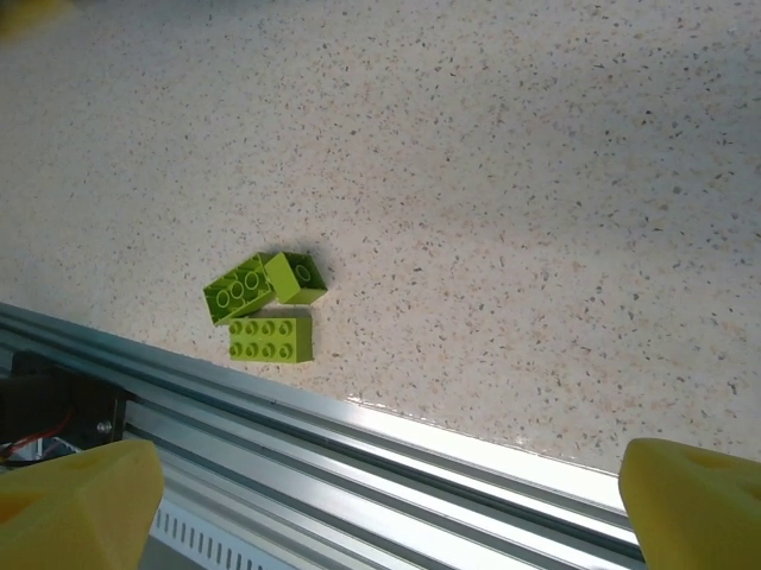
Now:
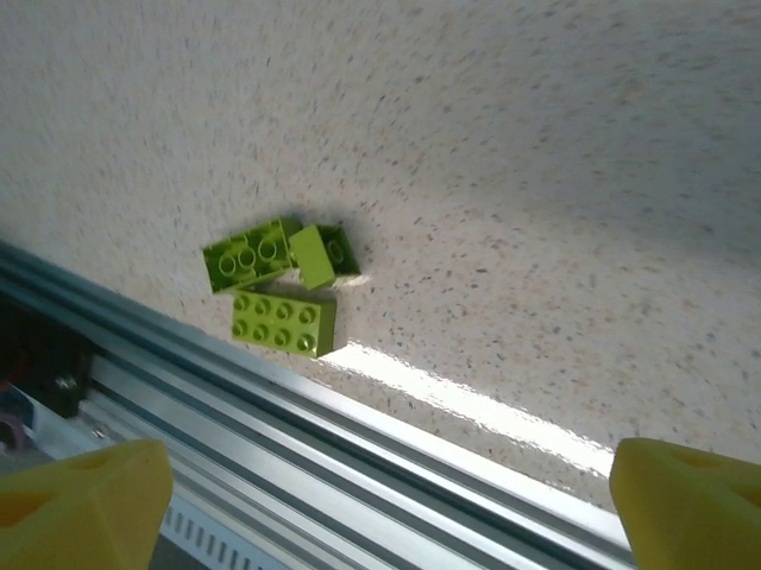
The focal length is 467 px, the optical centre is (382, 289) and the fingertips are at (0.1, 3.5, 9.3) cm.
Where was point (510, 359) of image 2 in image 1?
[451, 339]
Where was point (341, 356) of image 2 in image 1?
[319, 362]
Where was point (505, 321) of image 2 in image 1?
[441, 307]
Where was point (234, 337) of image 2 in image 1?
[232, 358]
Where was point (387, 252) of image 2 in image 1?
[345, 269]
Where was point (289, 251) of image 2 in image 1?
[266, 277]
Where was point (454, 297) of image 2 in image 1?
[400, 295]
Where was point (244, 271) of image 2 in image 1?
[235, 301]
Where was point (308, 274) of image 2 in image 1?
[280, 291]
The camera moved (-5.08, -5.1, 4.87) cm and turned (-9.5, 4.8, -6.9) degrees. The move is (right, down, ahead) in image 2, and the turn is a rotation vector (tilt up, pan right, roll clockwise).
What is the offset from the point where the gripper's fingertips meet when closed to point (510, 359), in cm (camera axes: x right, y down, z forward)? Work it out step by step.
In image 1: (451, 339)
Lens distortion: small
With the camera's turn undone = (451, 339) rotated by (9.5, -4.8, 6.9) degrees = (409, 267)
Shift in x = 409 - 510 = -101 px
Pixels from centre = 409 - 382 = 27 px
Depth = (focal length · move right - pixels from centre · move ahead) / shift = (467 · (-5.08) - 27 · 4.87) / (-101) = (-2372.36 - 131.49) / (-101) = -2503.85 / (-101) = 24.8 cm
Right of the camera = (x - centre x) · depth / focal length = (510 - 382) · 24.8 / 467 = 6.8 cm
Down from the camera = (y - centre y) · depth / focal length = (359 - 289) · 24.8 / 467 = 3.7 cm
From the fingertips = (right, down, depth) - fingertips = (6.8, 3.7, 24.8) - (0.1, 3.5, 9.3) = (6.7, 0.2, 15.5) cm
Is that point where the fingertips would close? no
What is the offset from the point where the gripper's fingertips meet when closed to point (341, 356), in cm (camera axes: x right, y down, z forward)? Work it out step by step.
In image 1: (319, 362)
Lens distortion: small
With the camera's turn undone = (319, 362) rotated by (9.5, -4.8, 6.9) degrees = (276, 274)
Shift in y = 274 - 356 = -82 px
Pixels from centre = 274 - 289 = -15 px
Depth = (focal length · move down - pixels from centre · move ahead) / shift = (467 · (-5.1) - (-15) · 4.87) / (-82) = (-2381.7 - (-73.05)) / (-82) = -2308.65 / (-82) = 28.2 cm
Right of the camera = (x - centre x) · depth / focal length = (341 - 382) · 28.2 / 467 = -2.5 cm
Down from the camera = (y - centre y) · depth / focal length = (356 - 289) · 28.2 / 467 = 4.0 cm
From the fingertips = (right, down, depth) - fingertips = (-2.5, 4.0, 28.2) - (0.1, 3.5, 9.3) = (-2.6, 0.5, 18.9) cm
Is that point where the fingertips would close? no
